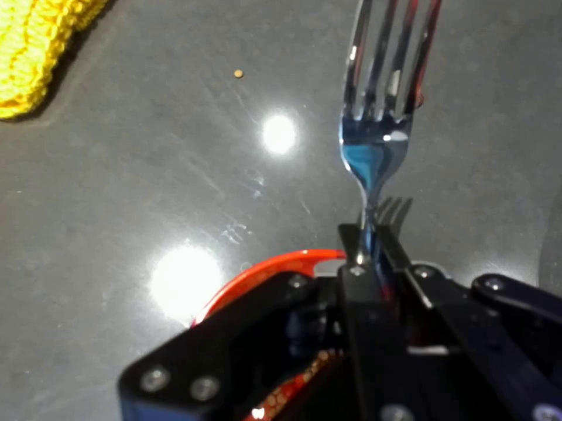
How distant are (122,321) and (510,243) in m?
0.237

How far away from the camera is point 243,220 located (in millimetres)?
263

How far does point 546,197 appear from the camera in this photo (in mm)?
272

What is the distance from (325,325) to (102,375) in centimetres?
17.0

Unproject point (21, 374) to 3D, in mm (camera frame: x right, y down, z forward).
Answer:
(-141, 90, 238)

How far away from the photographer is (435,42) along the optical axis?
0.984 ft

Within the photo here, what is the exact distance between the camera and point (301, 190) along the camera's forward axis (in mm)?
269

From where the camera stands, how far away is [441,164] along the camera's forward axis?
0.276m

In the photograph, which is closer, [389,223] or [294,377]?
[294,377]

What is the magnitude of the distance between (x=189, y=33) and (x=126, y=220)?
136 millimetres

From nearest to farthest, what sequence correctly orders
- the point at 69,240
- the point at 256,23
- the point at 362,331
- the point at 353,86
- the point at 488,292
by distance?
1. the point at 362,331
2. the point at 488,292
3. the point at 353,86
4. the point at 69,240
5. the point at 256,23

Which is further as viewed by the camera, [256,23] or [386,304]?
[256,23]

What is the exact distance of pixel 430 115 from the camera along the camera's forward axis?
28.5 centimetres

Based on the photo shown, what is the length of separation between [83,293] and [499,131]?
28.0 cm

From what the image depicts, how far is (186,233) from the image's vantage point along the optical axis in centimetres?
26.0

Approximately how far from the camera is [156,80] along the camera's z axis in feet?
0.940

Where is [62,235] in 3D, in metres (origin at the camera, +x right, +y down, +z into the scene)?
(-0.130, 0.015, 0.258)

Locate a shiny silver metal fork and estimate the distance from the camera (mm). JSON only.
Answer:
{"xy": [376, 141], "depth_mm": 150}
